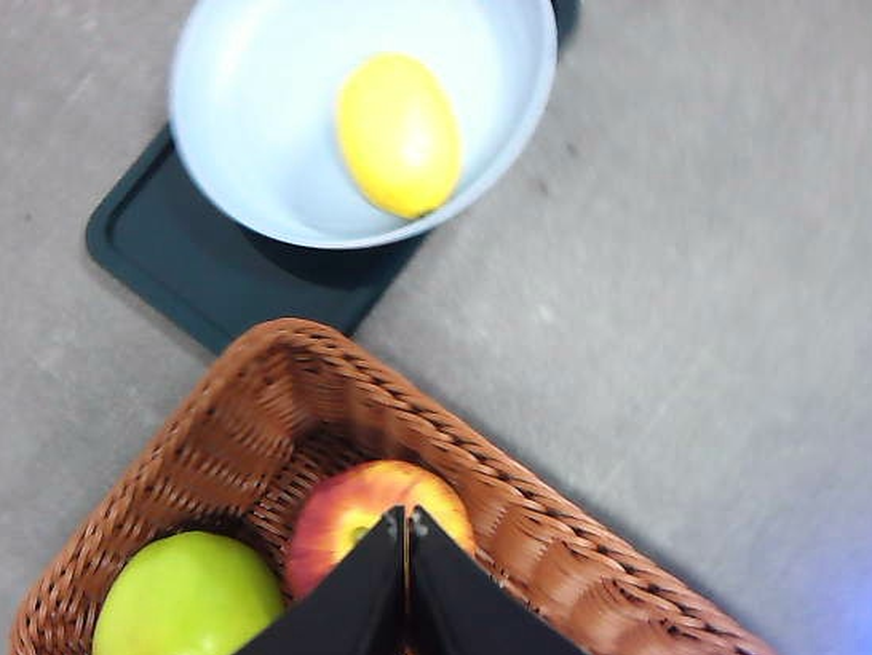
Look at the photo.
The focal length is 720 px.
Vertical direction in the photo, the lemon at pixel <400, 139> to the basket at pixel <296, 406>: down.
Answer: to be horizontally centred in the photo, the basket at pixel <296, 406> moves right.
